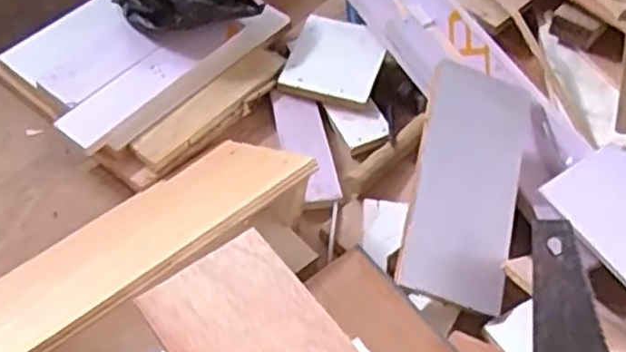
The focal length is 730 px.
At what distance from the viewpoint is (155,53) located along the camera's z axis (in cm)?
98.7

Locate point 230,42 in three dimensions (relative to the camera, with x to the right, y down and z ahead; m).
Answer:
(-0.117, -0.189, 1.023)

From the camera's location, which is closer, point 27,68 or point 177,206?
point 177,206

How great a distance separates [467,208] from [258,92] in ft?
1.088

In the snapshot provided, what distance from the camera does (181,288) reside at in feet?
1.701

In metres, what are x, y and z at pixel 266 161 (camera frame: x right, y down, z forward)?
(-0.056, -0.018, 0.854)

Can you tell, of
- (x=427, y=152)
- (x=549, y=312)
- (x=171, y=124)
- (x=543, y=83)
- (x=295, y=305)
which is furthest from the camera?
(x=543, y=83)

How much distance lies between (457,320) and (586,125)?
32.2 cm

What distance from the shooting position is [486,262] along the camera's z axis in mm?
849

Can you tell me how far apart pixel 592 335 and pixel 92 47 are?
71.2cm

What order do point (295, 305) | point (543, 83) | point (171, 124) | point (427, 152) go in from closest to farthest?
point (295, 305) < point (427, 152) < point (171, 124) < point (543, 83)

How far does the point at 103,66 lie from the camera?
969 mm

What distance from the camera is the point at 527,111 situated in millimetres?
938

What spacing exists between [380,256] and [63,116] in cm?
42.3

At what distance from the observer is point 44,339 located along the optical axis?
639mm

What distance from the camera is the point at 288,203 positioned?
85.2 cm

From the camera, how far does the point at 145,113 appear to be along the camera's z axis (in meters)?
0.935

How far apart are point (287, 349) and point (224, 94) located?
55.3 centimetres

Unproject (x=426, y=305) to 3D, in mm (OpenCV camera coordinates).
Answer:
(125, 144, 831)

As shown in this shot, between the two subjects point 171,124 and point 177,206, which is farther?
point 171,124

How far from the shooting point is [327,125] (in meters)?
0.988

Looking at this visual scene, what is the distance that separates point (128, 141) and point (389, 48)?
1.259ft
